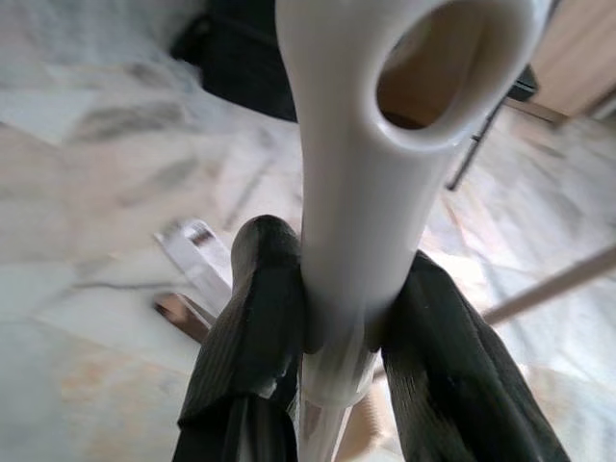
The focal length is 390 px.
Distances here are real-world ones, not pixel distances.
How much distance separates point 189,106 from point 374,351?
1.051 meters

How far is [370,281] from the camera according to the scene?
0.068 meters

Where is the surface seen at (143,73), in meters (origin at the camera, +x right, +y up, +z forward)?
(-0.436, 0.401, 1.014)

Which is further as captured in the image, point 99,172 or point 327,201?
point 99,172

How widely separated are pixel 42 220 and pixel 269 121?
60.3 cm

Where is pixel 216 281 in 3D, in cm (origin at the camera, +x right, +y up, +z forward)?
(-19.7, -11.0, 80.6)

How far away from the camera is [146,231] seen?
0.836 m

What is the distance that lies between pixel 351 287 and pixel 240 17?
98.7cm

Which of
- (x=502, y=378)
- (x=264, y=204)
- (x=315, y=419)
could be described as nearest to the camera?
(x=502, y=378)

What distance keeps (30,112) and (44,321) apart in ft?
1.509

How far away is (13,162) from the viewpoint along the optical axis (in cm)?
81.6

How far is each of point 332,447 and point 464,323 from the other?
90 millimetres

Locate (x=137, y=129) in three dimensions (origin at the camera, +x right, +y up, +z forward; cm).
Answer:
(-41.5, 23.4, 92.8)

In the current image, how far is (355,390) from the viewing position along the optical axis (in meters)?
0.100

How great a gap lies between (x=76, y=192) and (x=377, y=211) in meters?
0.927

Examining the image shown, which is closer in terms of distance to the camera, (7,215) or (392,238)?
(392,238)

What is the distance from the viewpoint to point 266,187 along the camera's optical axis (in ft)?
3.255

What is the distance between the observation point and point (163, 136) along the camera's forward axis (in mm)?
946

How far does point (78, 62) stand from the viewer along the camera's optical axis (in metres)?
0.954

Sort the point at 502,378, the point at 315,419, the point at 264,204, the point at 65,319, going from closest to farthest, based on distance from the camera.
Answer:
the point at 502,378 → the point at 315,419 → the point at 65,319 → the point at 264,204

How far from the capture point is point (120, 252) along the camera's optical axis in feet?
2.647

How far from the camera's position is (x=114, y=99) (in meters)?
0.943
